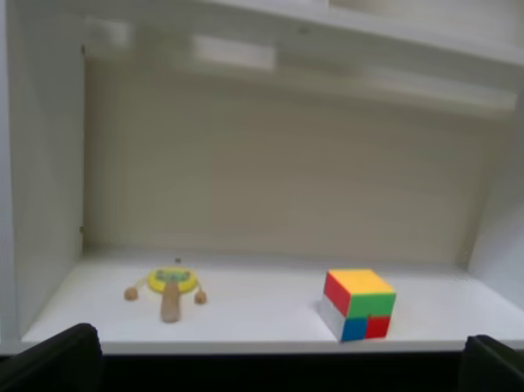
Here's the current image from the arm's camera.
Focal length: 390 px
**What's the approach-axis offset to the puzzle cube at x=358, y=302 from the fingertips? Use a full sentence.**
The forward distance from the fingertips along the tool axis to the puzzle cube at x=358, y=302 is 19.9 cm.

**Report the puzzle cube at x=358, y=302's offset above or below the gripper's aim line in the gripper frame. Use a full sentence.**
The gripper's vertical error to the puzzle cube at x=358, y=302, expressed in its own frame, is 16.2 cm down.

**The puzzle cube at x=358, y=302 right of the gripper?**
yes

